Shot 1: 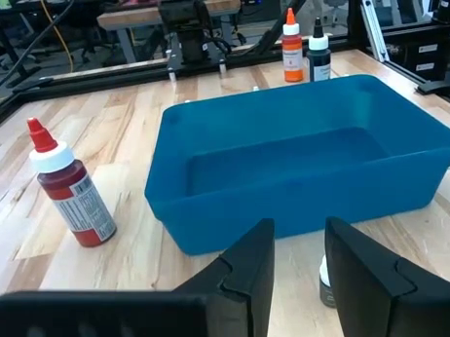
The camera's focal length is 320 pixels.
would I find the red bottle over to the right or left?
Left

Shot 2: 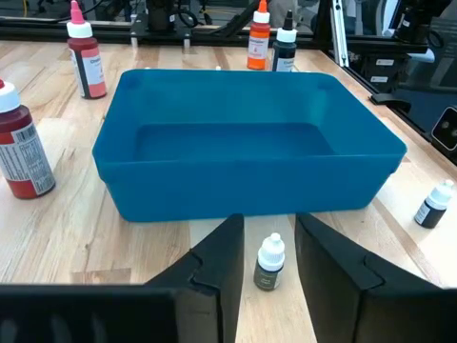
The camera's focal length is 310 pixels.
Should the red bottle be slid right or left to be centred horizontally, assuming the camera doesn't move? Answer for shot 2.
Right

